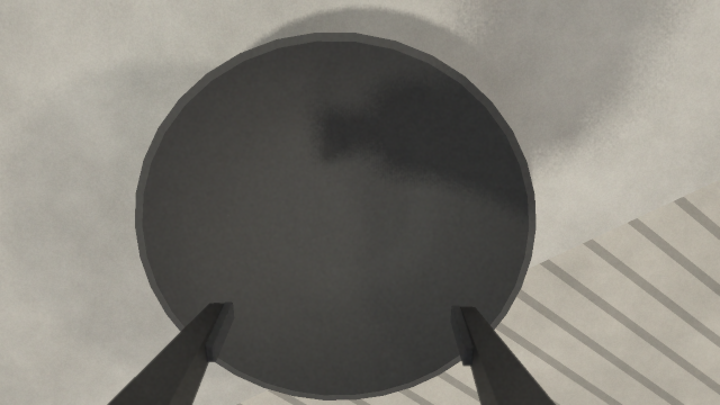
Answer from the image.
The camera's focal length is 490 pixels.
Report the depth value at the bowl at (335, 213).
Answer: 0.244 metres.
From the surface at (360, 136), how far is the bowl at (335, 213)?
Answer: 0.040 metres.
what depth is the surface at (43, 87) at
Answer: 0.224 metres.
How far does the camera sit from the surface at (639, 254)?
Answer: 0.261 metres.
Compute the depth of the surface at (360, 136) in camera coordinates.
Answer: 0.230 metres.
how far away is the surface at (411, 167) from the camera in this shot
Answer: 0.235 metres.
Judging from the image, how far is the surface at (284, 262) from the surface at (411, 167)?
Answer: 0.081 metres.
